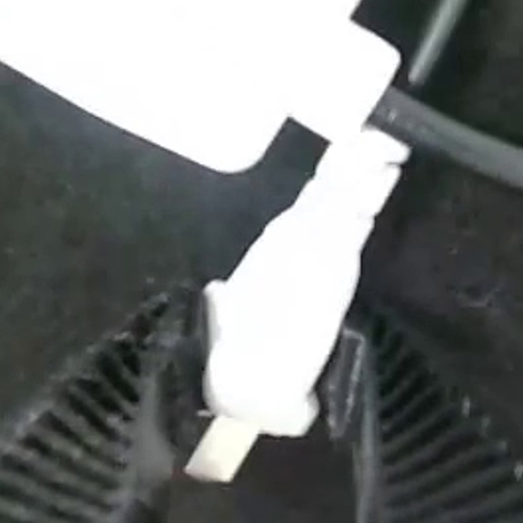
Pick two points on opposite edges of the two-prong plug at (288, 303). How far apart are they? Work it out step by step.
Actual size ≈ 1.6 cm
Edges: (225, 281), (341, 322)
Size in the image = √((341 - 225)² + (322 - 281)²) = 123 px
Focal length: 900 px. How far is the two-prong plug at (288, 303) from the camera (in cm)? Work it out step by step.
Distance from the camera = focal length × actual size / size in the image = 900 × 1.6 / 123 = 11.7 cm
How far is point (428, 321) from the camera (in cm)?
12.1
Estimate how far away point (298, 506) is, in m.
0.138
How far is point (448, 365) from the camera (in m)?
0.109
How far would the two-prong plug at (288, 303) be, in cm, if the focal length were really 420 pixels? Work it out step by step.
Distance from the camera = focal length × actual size / size in the image = 420 × 1.6 / 123 = 5.5 cm
